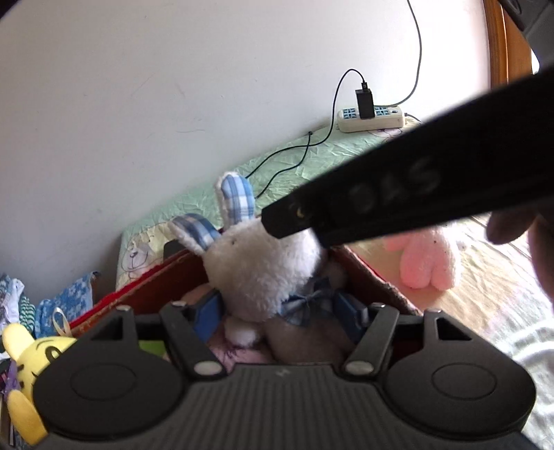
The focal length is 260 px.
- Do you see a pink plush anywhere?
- Yes.
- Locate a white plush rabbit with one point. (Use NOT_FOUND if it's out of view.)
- x=256, y=266
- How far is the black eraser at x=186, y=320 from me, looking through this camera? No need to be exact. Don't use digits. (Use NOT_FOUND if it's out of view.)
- NOT_FOUND
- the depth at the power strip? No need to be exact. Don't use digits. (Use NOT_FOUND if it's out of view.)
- Fifty-five centimetres.
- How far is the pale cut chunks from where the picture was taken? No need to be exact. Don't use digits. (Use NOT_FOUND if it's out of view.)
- NOT_FOUND
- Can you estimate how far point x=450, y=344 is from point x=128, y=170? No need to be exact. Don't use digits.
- Sixty centimetres.
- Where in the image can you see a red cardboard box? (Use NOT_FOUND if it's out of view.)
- x=145, y=294
